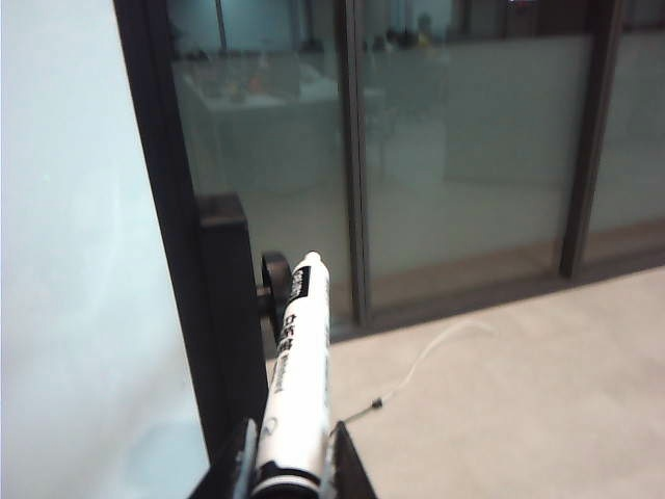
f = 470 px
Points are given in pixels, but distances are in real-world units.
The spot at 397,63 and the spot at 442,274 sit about 2.9 feet from each other.
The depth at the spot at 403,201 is 5.8 feet.
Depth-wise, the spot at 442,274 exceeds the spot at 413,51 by 1.5 feet.
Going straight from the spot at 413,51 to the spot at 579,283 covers 4.7 feet.
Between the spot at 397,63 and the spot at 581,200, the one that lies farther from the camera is the spot at 581,200.
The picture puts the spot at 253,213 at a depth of 5.3 feet.
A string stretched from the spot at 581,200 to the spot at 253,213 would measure 4.5 feet.
